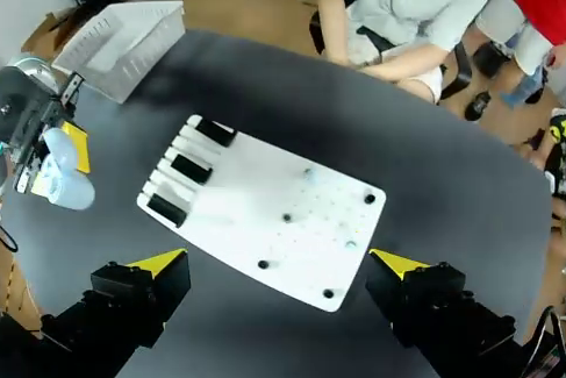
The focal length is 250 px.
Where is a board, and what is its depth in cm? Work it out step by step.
Position in the image: (266, 205)
Edges: (233, 267), (285, 150)
Span in pixels = √((285 - 233)² + (267 - 150)²) = 128 px
Actual span ≈ 15.9 cm
Distance from the camera = focal length × actual span / span in pixels = 250 × 15.9 / 128 = 31.1 cm
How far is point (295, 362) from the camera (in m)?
0.224
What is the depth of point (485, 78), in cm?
128.8
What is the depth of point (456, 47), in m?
0.661
